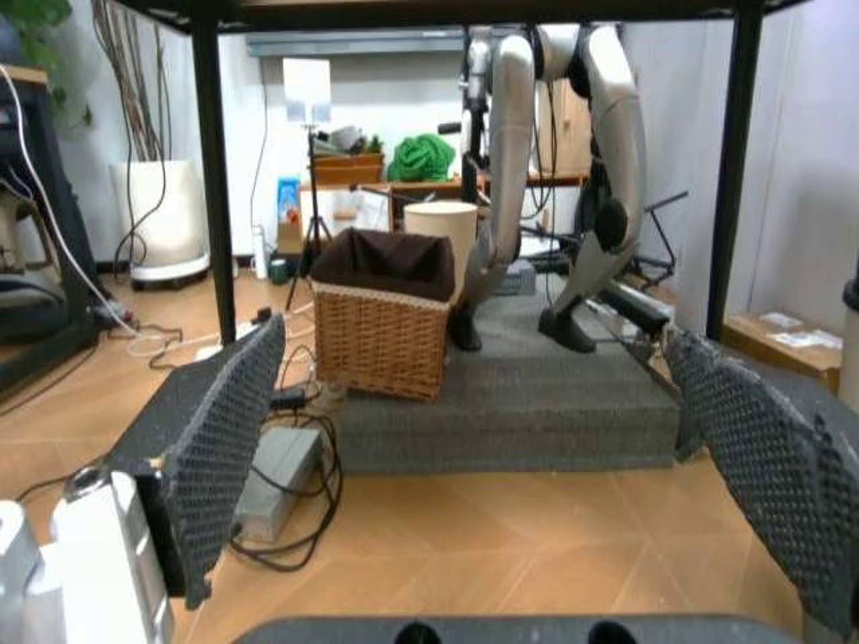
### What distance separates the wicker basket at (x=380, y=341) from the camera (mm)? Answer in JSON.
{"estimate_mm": 987}

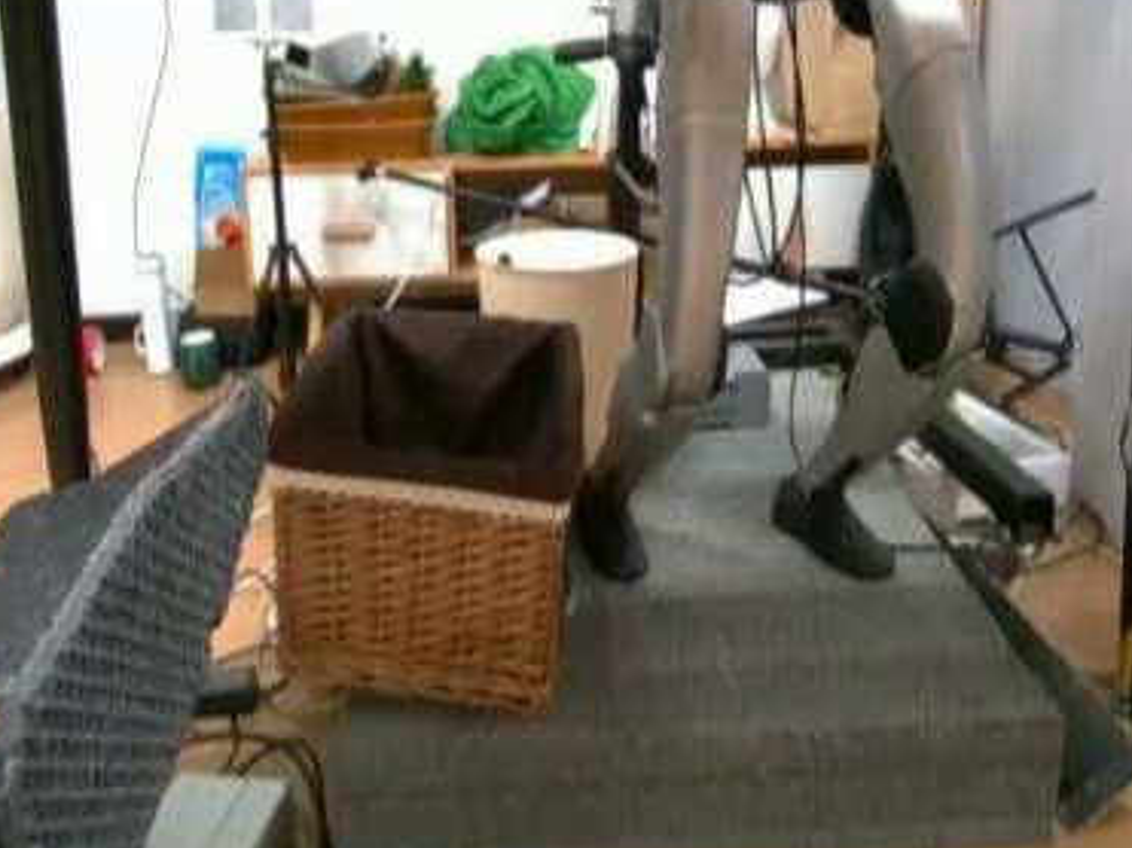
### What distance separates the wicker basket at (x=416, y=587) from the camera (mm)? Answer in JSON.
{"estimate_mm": 1020}

